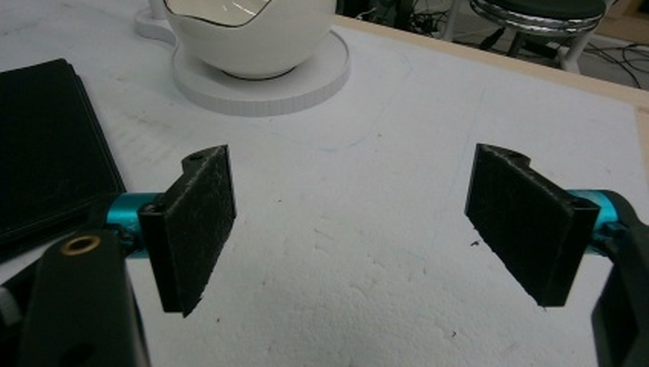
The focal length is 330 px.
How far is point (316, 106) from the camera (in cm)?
28.1
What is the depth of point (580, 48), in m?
1.51
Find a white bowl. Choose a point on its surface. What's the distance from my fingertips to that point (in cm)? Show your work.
Where the fingertips would meet: at (350, 202), depth ~ 11.2 cm
White bowl: at (253, 37), depth ~ 23.0 cm
Ahead = object depth - fingertip depth = 23.0 - 11.2 = 11.8 cm
Right of the fingertips ~ -5.8 cm
Down from the fingertips ~ -10.8 cm
Straight-line distance = sqrt(ahead**2 + right**2 + down**2) = sqrt(11.8**2 + (-5.8)**2 + (-10.8)**2) = 17.0 cm
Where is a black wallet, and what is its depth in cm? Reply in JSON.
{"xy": [60, 172], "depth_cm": 20.2}
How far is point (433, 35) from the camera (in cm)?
177.9
